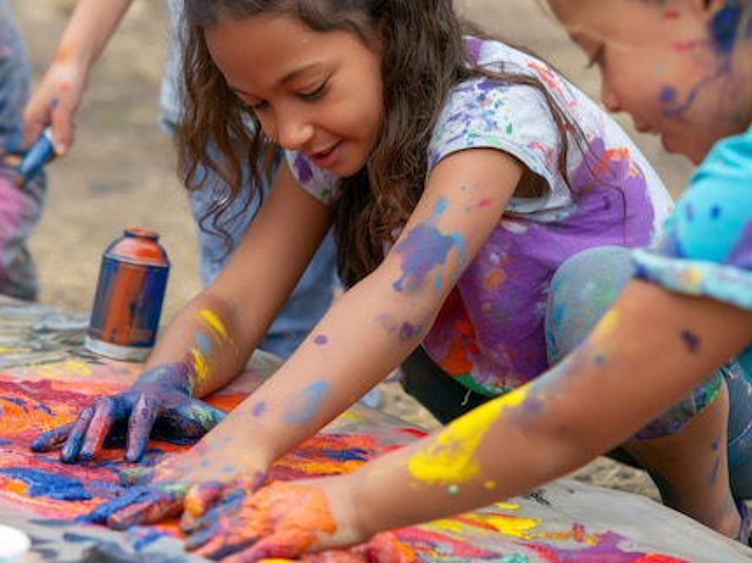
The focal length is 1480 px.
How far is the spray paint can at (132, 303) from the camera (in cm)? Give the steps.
Endpoints: (144, 228), (117, 360)
Real size ~ 27.2 cm
Size in the image = sqrt((144 - 117)**2 + (360 - 228)**2) = 135 px
Depth = focal length * real size / size in the image = 1480 * 27.2 / 135 = 298.2 cm
